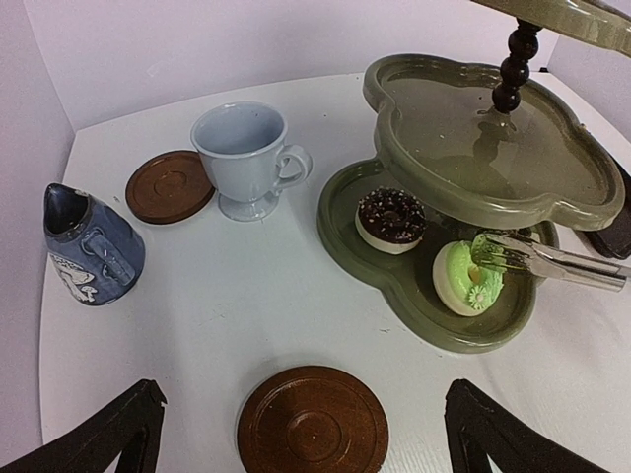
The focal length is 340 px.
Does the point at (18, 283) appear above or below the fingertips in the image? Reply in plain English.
The point at (18, 283) appears above the fingertips in the image.
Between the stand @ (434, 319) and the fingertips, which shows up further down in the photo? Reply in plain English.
In the photo, the fingertips appear further down.
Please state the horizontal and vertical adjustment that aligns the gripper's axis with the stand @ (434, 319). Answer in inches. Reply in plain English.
Shift 4.4 inches right and 3.8 inches down.
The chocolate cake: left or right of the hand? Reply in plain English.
Right, I think.
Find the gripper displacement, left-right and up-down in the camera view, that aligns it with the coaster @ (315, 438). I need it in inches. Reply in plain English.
0.3 inches right and 5.4 inches down, roughly.
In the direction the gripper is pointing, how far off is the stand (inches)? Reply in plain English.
5.8 inches forward.
